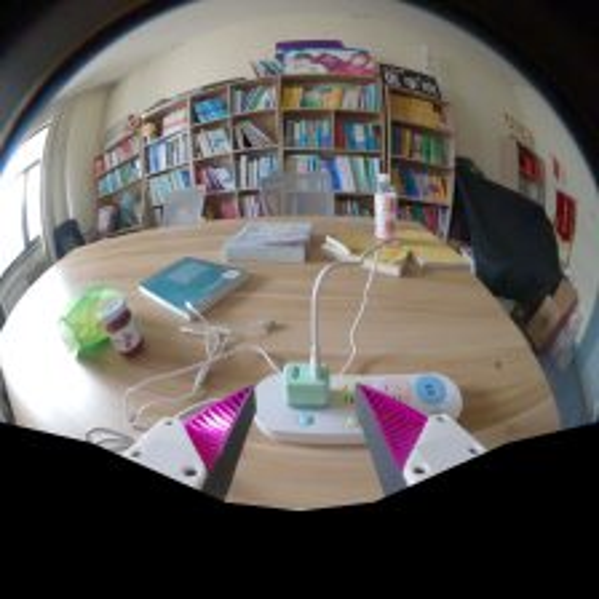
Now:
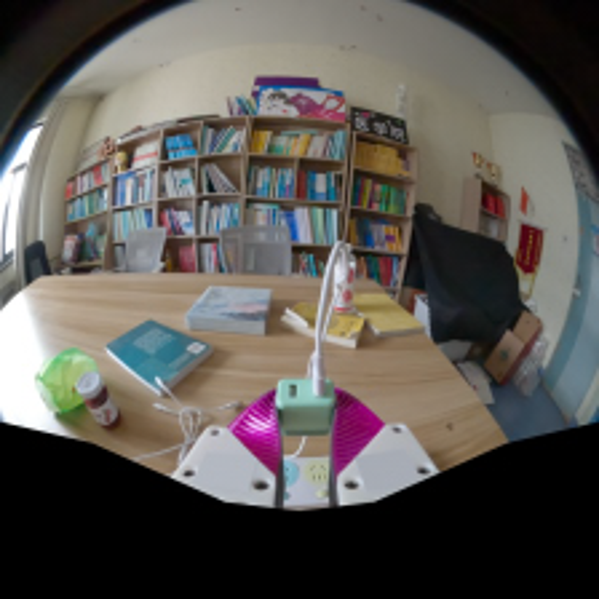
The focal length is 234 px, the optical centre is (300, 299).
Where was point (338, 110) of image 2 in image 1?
[366, 67]
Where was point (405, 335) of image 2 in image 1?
[450, 270]
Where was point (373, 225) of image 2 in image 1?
[415, 175]
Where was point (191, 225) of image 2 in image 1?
[230, 180]
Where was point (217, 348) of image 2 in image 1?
[254, 275]
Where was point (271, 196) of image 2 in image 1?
[310, 147]
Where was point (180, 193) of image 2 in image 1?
[216, 152]
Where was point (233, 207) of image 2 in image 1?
[272, 159]
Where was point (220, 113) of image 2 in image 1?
[246, 76]
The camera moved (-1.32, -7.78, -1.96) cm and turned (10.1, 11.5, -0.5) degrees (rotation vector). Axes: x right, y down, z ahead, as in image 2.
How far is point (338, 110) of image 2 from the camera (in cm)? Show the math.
Same point in image 1: (366, 67)
Lens distortion: too large to triangulate
Estimated depth ≈ 140.9 cm
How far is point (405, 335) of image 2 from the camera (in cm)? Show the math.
Same point in image 1: (450, 270)
Lens distortion: too large to triangulate
Estimated depth ≈ 61.1 cm
